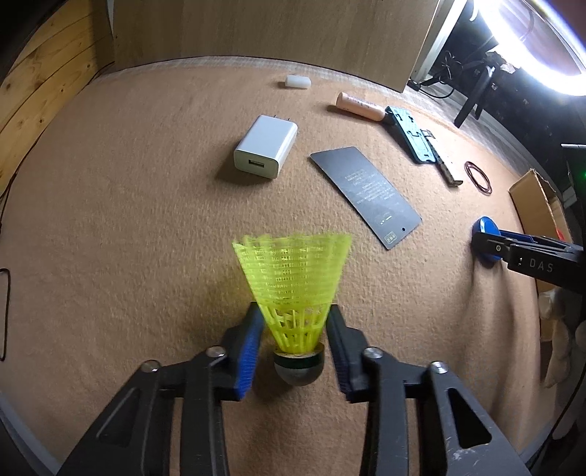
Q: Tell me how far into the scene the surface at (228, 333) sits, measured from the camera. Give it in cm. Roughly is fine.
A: 9 centimeters.
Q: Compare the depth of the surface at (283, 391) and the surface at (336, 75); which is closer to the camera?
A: The surface at (283, 391).
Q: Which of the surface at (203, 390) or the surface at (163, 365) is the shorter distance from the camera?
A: The surface at (203, 390).
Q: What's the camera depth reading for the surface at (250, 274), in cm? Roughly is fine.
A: 10 centimeters.
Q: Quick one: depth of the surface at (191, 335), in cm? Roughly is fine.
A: 12 centimeters.
